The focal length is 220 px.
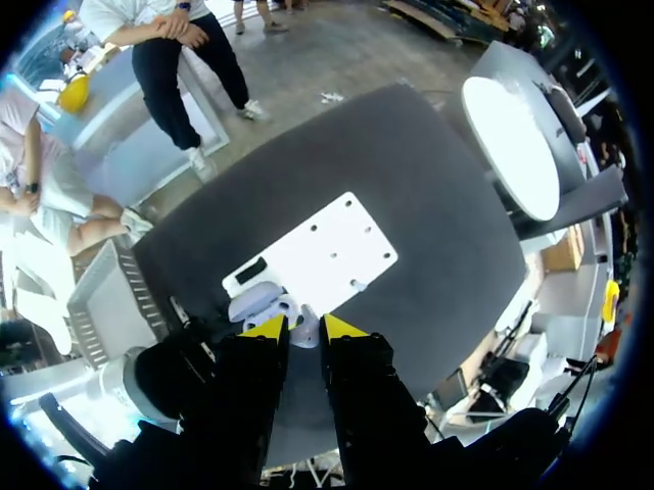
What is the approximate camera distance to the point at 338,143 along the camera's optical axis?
1.357ft

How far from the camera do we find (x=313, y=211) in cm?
39.3

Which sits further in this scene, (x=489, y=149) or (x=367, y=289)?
(x=489, y=149)

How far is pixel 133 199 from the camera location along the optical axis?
1091mm

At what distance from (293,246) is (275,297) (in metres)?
0.22

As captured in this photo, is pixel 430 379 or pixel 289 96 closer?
pixel 430 379

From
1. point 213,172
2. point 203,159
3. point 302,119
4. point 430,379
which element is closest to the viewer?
point 430,379

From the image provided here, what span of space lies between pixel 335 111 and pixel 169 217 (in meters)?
0.43

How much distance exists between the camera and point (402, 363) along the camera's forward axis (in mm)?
356

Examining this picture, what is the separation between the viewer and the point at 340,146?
16.24 inches

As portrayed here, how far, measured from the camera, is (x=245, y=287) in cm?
36.5

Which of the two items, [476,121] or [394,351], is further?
[476,121]

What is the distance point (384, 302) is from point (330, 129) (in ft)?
1.20

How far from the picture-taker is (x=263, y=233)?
0.39 meters

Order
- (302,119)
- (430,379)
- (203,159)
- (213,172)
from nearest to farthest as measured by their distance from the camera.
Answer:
(430,379), (203,159), (213,172), (302,119)

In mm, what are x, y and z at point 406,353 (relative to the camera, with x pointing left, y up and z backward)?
(-182, -229, -359)

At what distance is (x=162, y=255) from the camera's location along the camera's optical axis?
0.37 meters

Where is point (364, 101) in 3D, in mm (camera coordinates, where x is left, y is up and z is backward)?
(-119, 328, -431)

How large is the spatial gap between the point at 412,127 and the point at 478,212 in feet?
0.84

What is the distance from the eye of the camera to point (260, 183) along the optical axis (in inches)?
15.69

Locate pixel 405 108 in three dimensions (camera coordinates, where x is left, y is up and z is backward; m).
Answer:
(-0.224, 0.323, -0.430)

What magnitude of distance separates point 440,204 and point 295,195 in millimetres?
302

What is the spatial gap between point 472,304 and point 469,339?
8.5 centimetres
